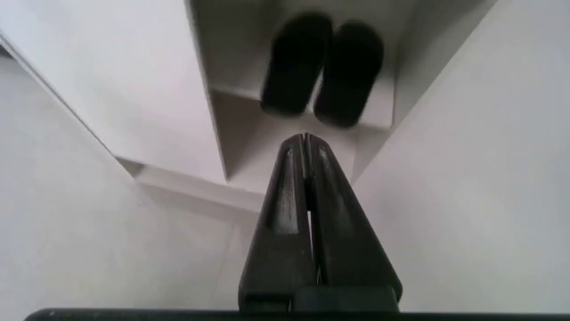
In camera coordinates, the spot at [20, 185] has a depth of 72 cm.
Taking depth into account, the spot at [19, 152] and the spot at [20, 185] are 10 cm apart.
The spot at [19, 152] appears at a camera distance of 77 cm.
